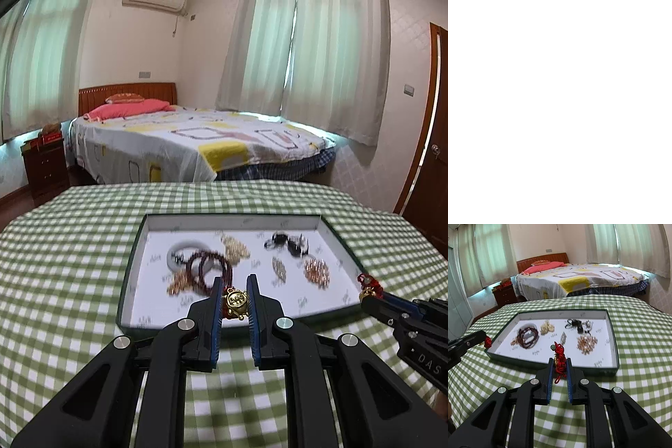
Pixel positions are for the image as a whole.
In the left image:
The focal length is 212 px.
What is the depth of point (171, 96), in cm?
232.7
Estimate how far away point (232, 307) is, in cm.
11.9
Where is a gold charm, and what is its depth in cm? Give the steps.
Pixel: (237, 303)
Edges: (235, 288), (235, 316)
Size in pixels = 316 - 288 = 28 px
Real size ~ 1.7 cm
Distance from the camera = focal length * real size / size in pixels = 212 * 1.7 / 28 = 12.9 cm
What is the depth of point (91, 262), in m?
0.267
